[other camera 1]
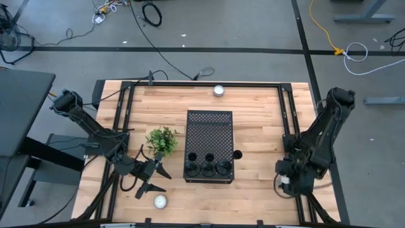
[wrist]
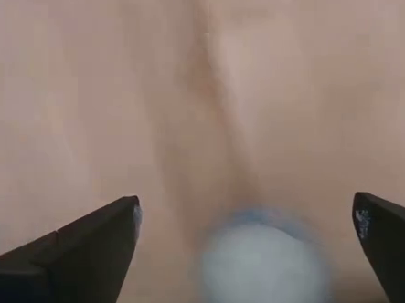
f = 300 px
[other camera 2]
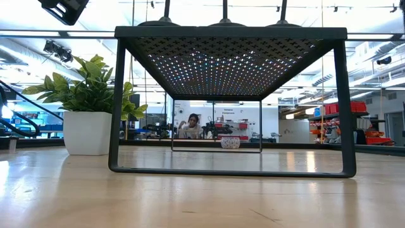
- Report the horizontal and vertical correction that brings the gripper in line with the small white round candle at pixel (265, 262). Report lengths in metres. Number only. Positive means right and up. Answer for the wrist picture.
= 0.014, -0.061
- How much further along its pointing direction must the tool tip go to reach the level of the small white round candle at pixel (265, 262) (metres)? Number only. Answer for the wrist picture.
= 0.039
